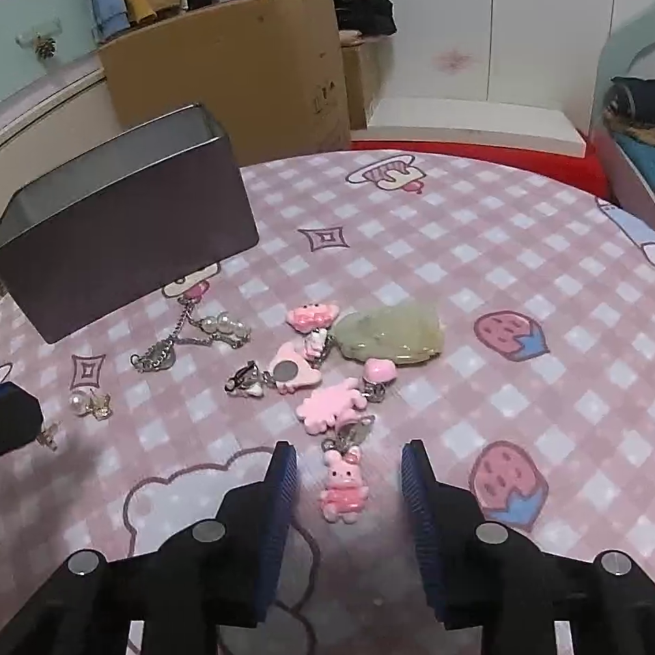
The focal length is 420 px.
The cardboard box near 364,61 stays put; to reach it, must the pink bunny charm near 345,492 move farther from the camera or closer to it? -> farther
Tell me whether the cardboard box near 364,61 has to head closer to the camera or farther from the camera to reach the small pink charm near 337,403. -> closer
Answer up or down. In the frame, which way is the pink bunny charm near 345,492 from the cardboard box near 364,61? -> down
Looking at the frame, which way is the small pink charm near 337,403 from the cardboard box near 364,61, up or down? -> down
